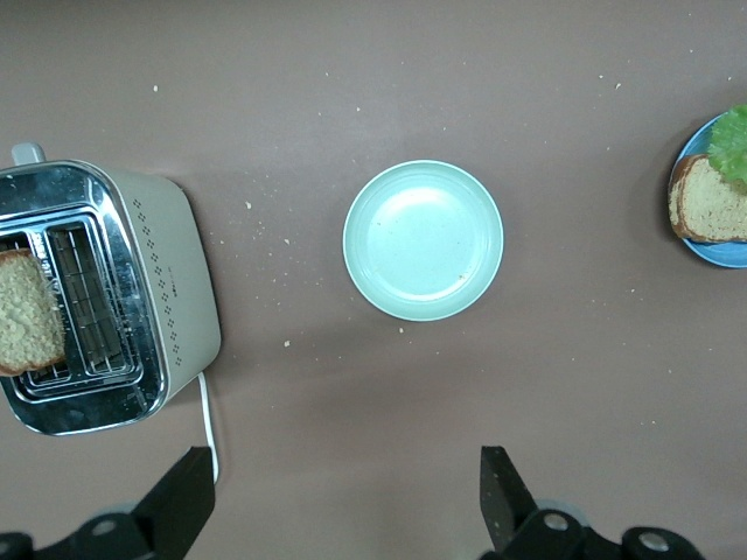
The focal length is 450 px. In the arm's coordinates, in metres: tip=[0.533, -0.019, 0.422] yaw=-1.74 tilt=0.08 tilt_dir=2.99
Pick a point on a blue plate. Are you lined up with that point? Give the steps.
Blue plate: at (424, 228)
Going straight down, the gripper lands at: (368, 277)
Gap right in the picture: about 0.071 m
Gap up in the picture: about 0.061 m
Picture right, in the arm's axes = (cos(yaw), sin(yaw)) = (cos(-1.74), sin(-1.74)) = (-0.168, -0.986)
Picture up, in the arm's axes = (-sin(yaw), cos(yaw)) = (0.986, -0.168)
Move = gap right * picture right + gap up * picture up = 0.071 * (-0.168, -0.986) + 0.061 * (0.986, -0.168) = (0.048, -0.080) m
New position = tip + move = (0.533, -0.019) + (0.048, -0.080) = (0.581, -0.099) m
Length of the move = sqrt(0.048^2 + (-0.080)^2) = 0.093 m
Lined up (within 0.02 m)? 0.093 >= 0.02, so no
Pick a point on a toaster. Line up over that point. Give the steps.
Toaster: at (112, 236)
Going straight down, the gripper lands at: (368, 277)
Gap right in the picture: about -0.222 m
Gap up in the picture: about 0.068 m
Picture right, in the arm's axes = (cos(yaw), sin(yaw)) = (cos(-1.74), sin(-1.74)) = (-0.168, -0.986)
Picture up, in the arm's axes = (-sin(yaw), cos(yaw)) = (0.986, -0.168)
Move = gap right * picture right + gap up * picture up = -0.222 * (-0.168, -0.986) + 0.068 * (0.986, -0.168) = (0.104, 0.207) m
New position = tip + move = (0.533, -0.019) + (0.104, 0.207) = (0.637, 0.188) m
Length of the move = sqrt(0.104^2 + 0.207^2) = 0.232 m
Lined up to begin with (within 0.02 m)? 0.232 >= 0.02, so no
